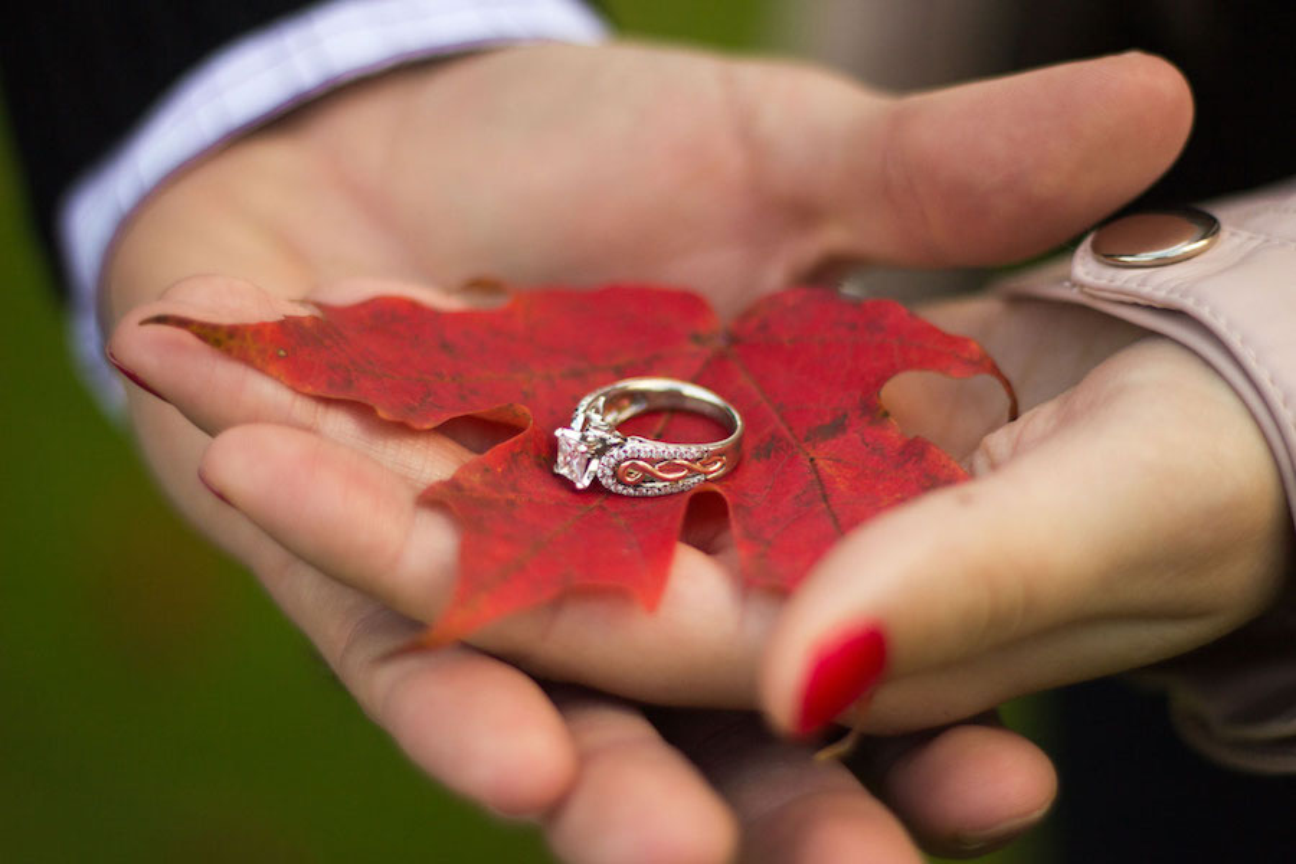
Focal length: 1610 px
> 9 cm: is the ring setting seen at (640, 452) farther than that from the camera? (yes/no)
yes
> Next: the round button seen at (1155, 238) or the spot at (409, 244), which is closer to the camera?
the round button seen at (1155, 238)
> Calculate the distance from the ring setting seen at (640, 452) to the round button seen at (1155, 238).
7.3 cm
